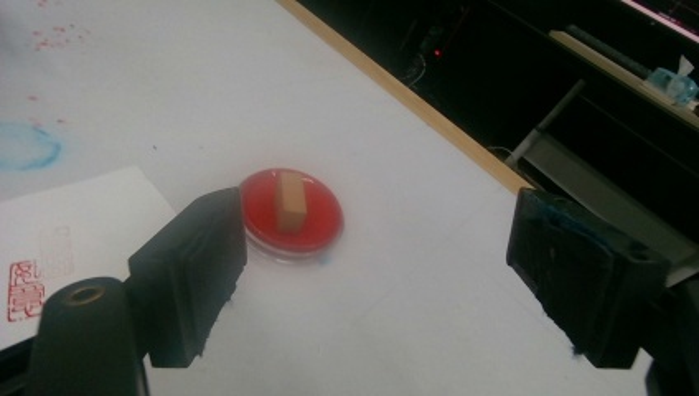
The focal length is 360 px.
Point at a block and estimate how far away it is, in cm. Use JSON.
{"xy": [289, 202], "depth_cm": 22.5}
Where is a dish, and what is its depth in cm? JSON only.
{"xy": [317, 226], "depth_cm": 25.1}
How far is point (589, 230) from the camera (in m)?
0.072
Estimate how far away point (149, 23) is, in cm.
37.8
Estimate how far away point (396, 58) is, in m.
1.924
